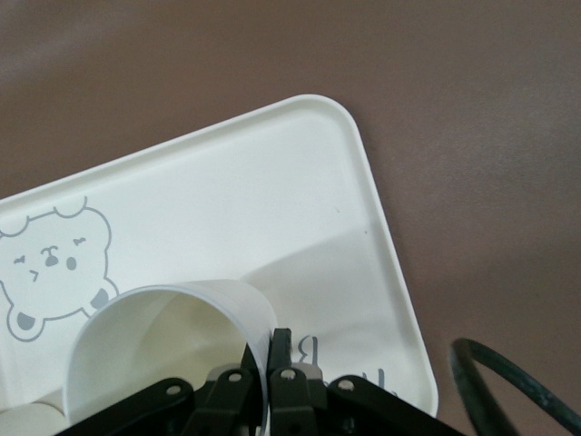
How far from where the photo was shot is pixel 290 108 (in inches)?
8.96

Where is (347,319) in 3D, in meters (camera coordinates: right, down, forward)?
(0.034, 0.063, 0.221)

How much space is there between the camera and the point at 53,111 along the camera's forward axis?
264 mm

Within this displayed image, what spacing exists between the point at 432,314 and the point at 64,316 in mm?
256

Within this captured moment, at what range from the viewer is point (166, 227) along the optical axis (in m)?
0.243

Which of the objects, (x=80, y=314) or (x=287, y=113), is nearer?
(x=287, y=113)

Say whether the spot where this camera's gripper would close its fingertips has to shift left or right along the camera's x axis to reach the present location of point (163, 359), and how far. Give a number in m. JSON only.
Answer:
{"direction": "left", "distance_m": 0.057}

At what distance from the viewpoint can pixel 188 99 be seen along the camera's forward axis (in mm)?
248

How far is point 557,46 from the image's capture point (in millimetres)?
212

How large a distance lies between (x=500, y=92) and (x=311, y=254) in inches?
6.10

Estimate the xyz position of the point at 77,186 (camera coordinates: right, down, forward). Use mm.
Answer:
(-156, -24, 254)

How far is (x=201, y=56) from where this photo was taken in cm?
24.8

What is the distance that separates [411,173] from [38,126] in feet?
0.905

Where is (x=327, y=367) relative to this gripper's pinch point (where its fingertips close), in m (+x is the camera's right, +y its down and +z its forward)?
(0.033, 0.034, 0.057)

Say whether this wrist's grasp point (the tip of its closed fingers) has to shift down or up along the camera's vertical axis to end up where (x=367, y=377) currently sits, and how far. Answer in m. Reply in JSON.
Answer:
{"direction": "down", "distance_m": 0.038}

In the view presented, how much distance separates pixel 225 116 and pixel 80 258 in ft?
0.484

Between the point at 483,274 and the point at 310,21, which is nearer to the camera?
the point at 483,274

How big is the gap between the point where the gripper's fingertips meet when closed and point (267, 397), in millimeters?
39

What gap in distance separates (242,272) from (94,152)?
14.3 cm

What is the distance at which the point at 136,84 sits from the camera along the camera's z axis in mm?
255

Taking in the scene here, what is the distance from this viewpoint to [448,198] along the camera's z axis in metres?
0.217

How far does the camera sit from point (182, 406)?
106 millimetres

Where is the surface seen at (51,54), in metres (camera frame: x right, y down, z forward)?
(-0.185, -0.127, 0.267)

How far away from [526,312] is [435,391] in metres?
0.072

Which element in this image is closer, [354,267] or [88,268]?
[354,267]
